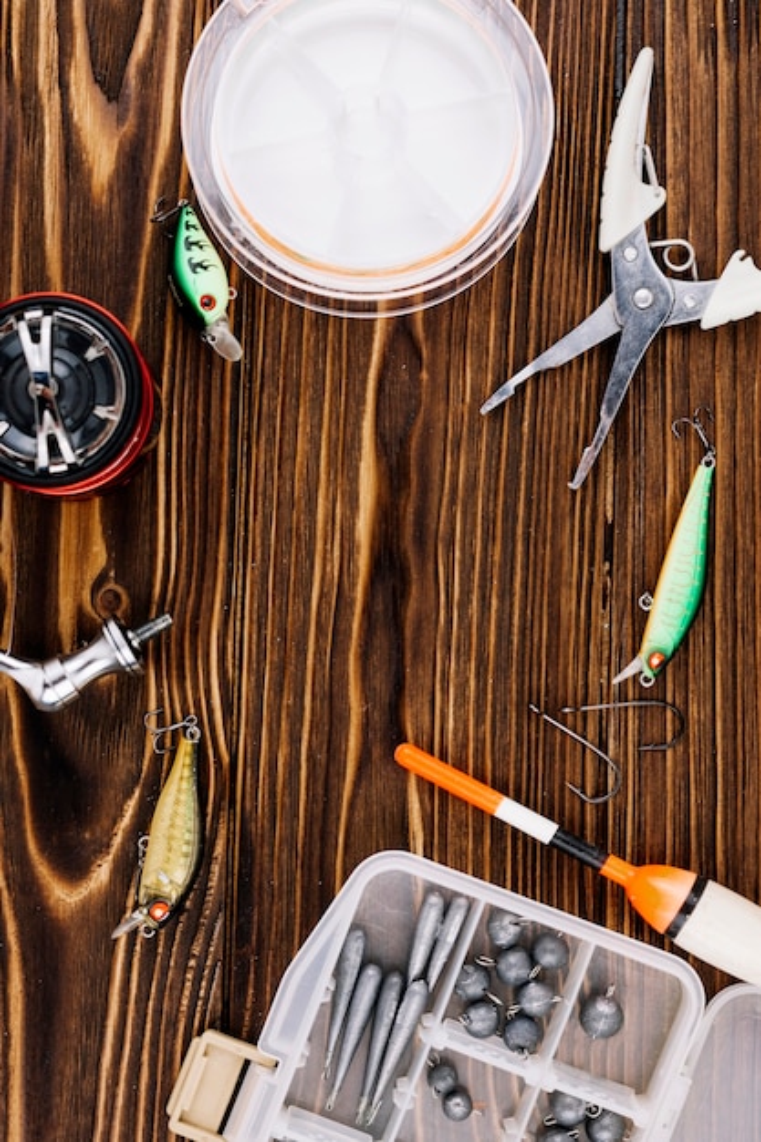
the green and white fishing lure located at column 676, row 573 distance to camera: 0.587 m
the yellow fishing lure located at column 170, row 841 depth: 0.586 m
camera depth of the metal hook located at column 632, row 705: 0.594 m
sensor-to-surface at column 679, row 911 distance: 0.579 m
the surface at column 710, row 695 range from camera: 0.596 m
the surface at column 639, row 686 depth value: 0.595 m
